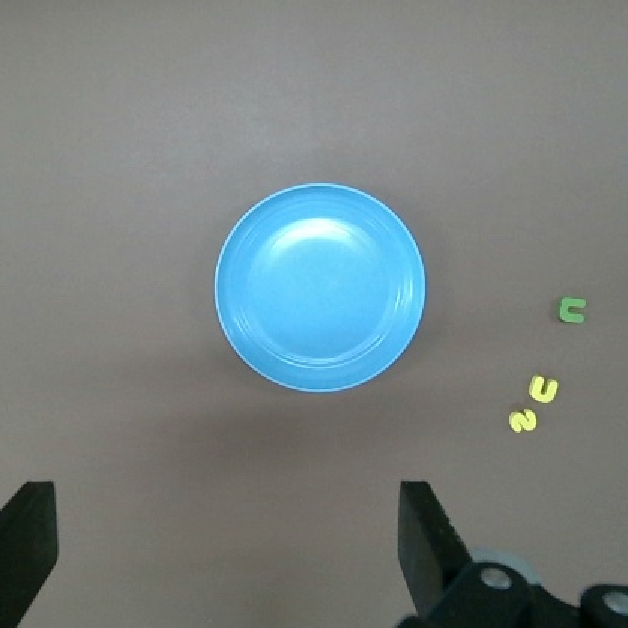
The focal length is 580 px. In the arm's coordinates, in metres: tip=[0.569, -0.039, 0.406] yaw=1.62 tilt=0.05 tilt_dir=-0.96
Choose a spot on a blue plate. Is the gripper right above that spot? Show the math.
Blue plate: at (319, 275)
Spot straight below the gripper: (274, 289)
Gap right in the picture ~ 0.043 m
Gap up in the picture ~ 0.013 m
Picture right, in the arm's axes = (cos(yaw), sin(yaw)) = (cos(1.62), sin(1.62)) = (-0.049, 0.999)
Picture up, in the arm's axes = (-sin(yaw), cos(yaw)) = (-0.999, -0.049)
Move = gap right * picture right + gap up * picture up = 0.043 * (-0.049, 0.999) + 0.013 * (-0.999, -0.049) = (-0.015, 0.042) m
Target = tip + move = (0.569, -0.039) + (-0.015, 0.042) = (0.554, 0.003) m
Distance to move = sqrt((-0.015)**2 + 0.042**2) = 0.045 m
Lined up (within 0.02 m)? 0.045 >= 0.02, so no
